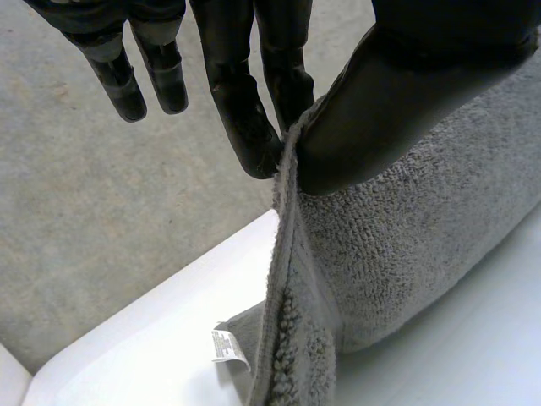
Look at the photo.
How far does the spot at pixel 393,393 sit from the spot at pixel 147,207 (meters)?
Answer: approximately 0.564 m
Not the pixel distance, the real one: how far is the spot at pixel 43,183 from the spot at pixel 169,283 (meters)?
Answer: approximately 0.297 m
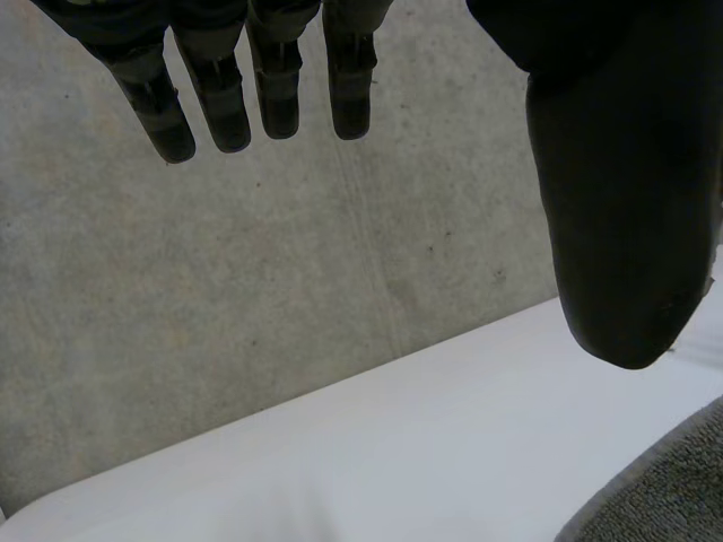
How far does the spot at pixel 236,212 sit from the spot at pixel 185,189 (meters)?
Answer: approximately 0.074 m
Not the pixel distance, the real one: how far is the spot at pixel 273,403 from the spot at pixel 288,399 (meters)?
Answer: approximately 0.022 m
